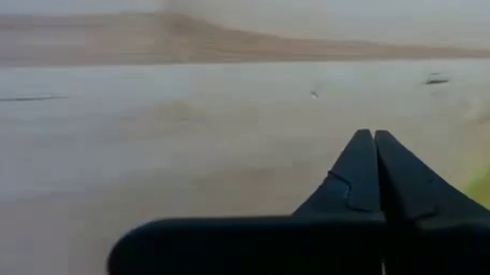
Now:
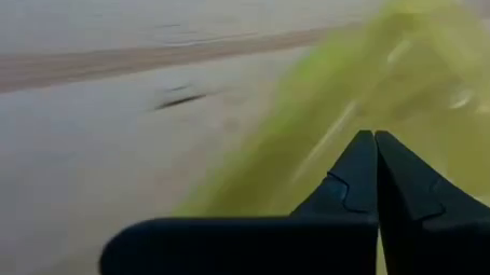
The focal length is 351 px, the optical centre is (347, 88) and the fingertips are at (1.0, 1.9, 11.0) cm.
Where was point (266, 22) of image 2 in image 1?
[486, 38]
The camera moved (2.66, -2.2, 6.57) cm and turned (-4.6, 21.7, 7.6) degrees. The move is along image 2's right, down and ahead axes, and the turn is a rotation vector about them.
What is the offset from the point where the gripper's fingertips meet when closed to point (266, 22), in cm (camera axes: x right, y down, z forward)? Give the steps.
In image 1: (486, 38)
Lens distortion: small
With the camera's turn undone = (486, 38) rotated by (4.6, -21.7, -7.6) degrees = (339, 4)
Shift in x = 339 - 266 = 73 px
Pixels from centre = 339 - 347 = -8 px
Depth = (focal length × move right - pixels from centre × move ahead) / shift = (351 × 2.66 - (-8) × 6.57) / 73 = (933.66 - (-52.56)) / 73 = 986.22 / 73 = 13.5 cm
Right of the camera = (x - centre x) × depth / focal length = (266 - 347) × 13.5 / 351 = -3.1 cm
Down from the camera = (y - centre y) × depth / focal length = (22 - 88) × 13.5 / 351 = -2.5 cm
Offset = (right, down, depth) - fingertips = (-3.1, -2.5, 13.5) - (1.0, 1.9, 11.0) = (-4.1, -4.4, 2.5) cm
Between the fingers? no
